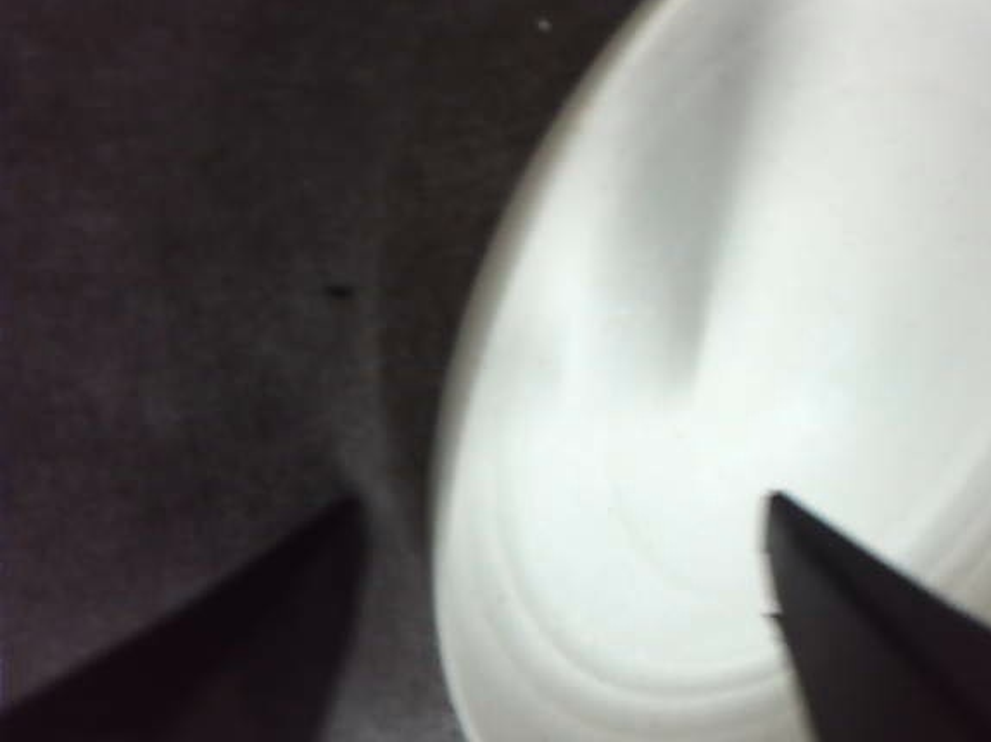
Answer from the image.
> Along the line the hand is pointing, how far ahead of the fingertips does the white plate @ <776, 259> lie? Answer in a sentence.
Projected onto the approach axis, the distance from the fingertips to the white plate @ <776, 259> comes to 1.2 in.
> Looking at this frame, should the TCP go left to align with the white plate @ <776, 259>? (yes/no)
No
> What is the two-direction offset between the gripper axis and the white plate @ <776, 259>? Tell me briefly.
Go 1.4 in right and 1.3 in up.
